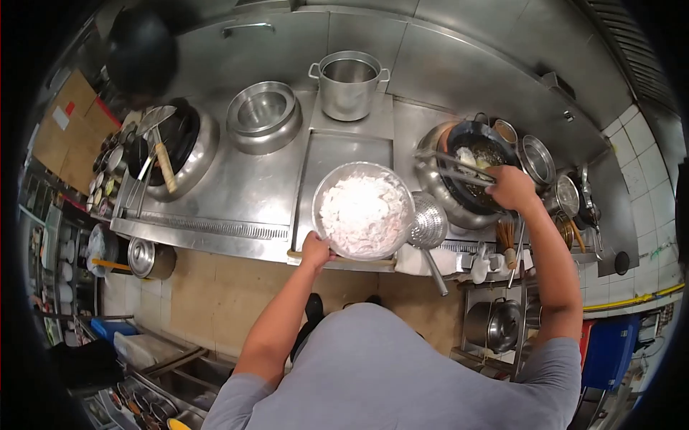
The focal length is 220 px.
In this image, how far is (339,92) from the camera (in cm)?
82.1

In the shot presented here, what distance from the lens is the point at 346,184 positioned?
78.5 centimetres

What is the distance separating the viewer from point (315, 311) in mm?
1374

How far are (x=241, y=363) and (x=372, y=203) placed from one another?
0.591 m

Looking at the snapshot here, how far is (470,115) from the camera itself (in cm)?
108.7

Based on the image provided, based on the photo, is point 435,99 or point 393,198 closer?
point 393,198

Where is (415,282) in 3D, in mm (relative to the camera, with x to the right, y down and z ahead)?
(450, 521, 1551)

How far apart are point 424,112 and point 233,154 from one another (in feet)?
3.378

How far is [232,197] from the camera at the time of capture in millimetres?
845

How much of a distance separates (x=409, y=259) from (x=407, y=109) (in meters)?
0.802

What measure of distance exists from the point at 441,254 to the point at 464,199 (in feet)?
0.824

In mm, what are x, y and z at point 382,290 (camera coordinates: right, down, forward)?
(198, 573, 1544)

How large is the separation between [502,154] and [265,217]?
1.137 metres

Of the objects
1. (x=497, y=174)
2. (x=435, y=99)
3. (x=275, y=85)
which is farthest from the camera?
(x=435, y=99)

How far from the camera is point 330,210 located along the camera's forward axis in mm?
750

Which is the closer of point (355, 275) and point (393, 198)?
point (393, 198)

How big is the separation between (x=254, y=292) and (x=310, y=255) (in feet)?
3.614

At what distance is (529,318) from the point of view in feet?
2.481

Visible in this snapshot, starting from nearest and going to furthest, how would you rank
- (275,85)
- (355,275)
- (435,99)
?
(275,85), (435,99), (355,275)

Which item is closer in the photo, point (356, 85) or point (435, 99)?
point (356, 85)

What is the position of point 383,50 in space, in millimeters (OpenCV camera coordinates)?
(132, -762, 824)

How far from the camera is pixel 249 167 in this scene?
893 mm

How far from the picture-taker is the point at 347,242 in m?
0.722
